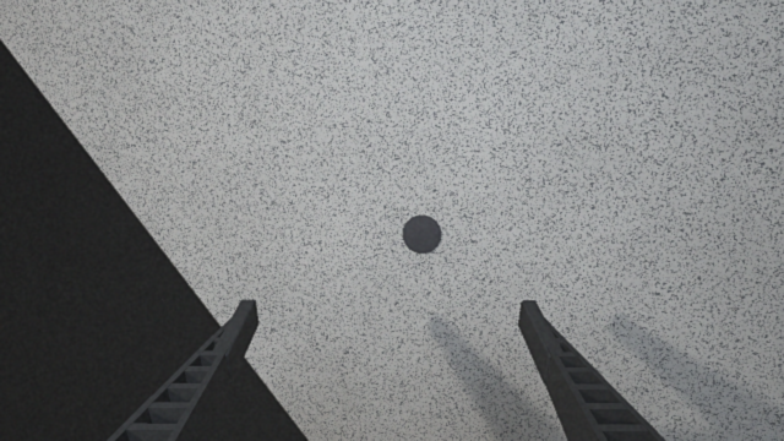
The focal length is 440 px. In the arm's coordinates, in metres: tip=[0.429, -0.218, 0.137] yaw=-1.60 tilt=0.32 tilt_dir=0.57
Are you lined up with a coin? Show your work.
Coin: pixel (422, 234)
Going straight down, the gripper lands at: (422, 251)
Offset right in the picture ≈ 0.000 m
Offset up in the picture ≈ 0.011 m
Picture right, in the arm's axes = (cos(yaw), sin(yaw)) = (cos(-1.60), sin(-1.60)) = (-0.029, -1.000)
Picture up, in the arm's axes = (-sin(yaw), cos(yaw)) = (1.000, -0.029)
Move = offset right × picture right + offset up × picture up = 0.000 × (-0.029, -1.000) + 0.011 × (1.000, -0.029) = (0.011, 0.000) m
Goal = tip + move = (0.429, -0.218) + (0.011, 0.000) = (0.440, -0.218) m
Distance to move = √(0.011² + 0.000²) = 0.011 m
Lined up (within 0.02 m)? 0.011 < 0.02, so yes
